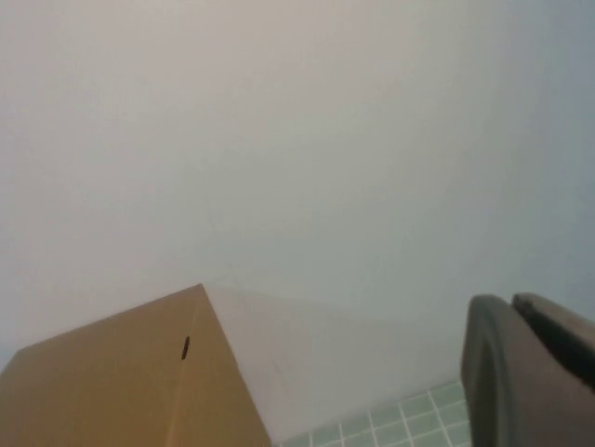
Q: The plain pale wall at (280, 139) is how far from the point at (120, 173)? Tell me briefly.
A: I get 204 mm.
Q: Depth estimate for the point at (559, 63), please. Tell me briefly.
A: The depth is 689 mm.
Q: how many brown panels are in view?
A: Just one
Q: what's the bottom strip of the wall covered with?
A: Pale greenish-grey tiles
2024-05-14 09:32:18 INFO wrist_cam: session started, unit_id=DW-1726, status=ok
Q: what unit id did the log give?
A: The log gives the unit id as DW-1726.
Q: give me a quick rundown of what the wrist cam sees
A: Mostly a plain pale wall, tilted in the frame, with a row of tiles along its lower edge. A flat brown panel, maybe cardboard or a door, sits at the lower left with a small dark slot or mark on it. Blurry dark rounded shapes, likely gripper fingers, poke in at the lower right.
